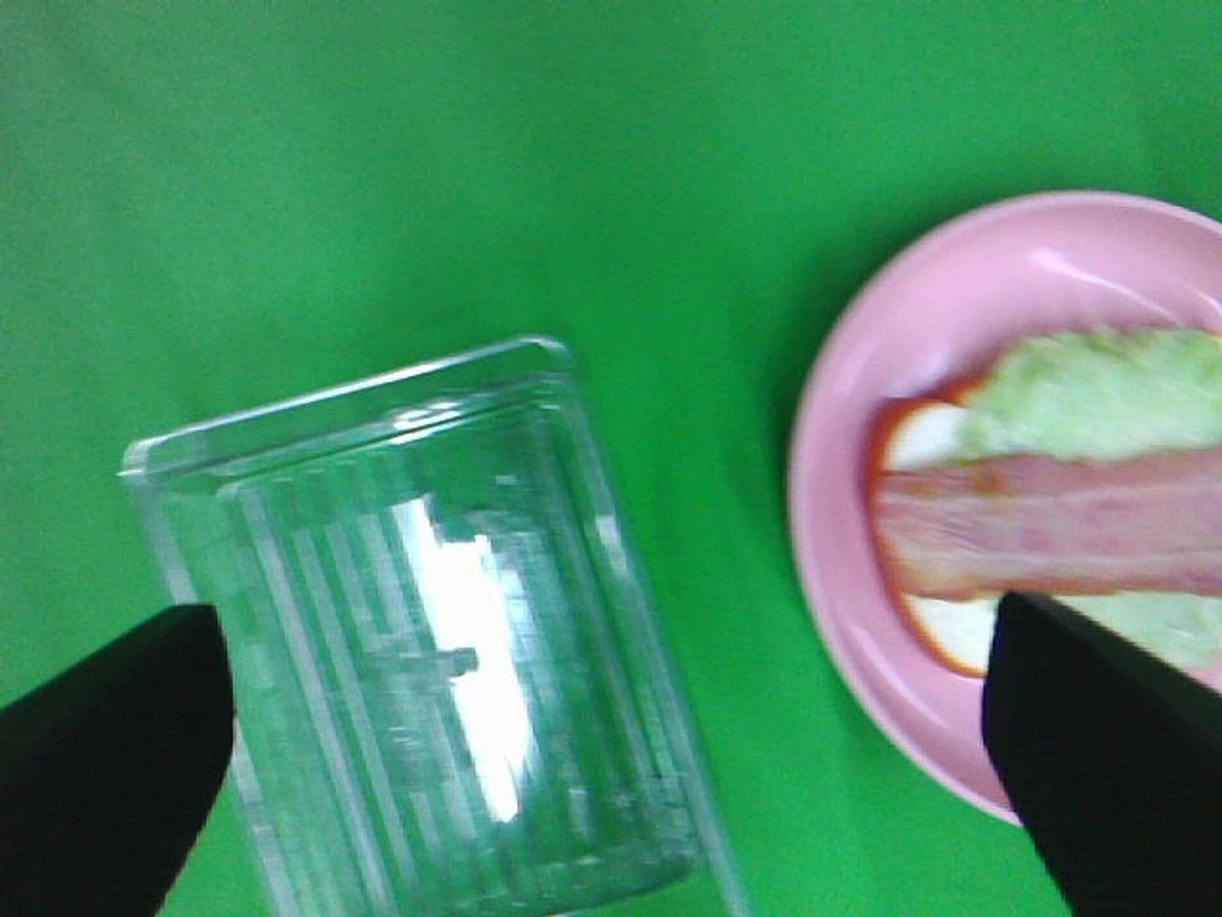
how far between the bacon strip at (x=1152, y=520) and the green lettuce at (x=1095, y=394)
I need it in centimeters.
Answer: That's roughly 4.5 centimetres.
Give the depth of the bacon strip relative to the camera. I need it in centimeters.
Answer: Maybe 31.1 centimetres.
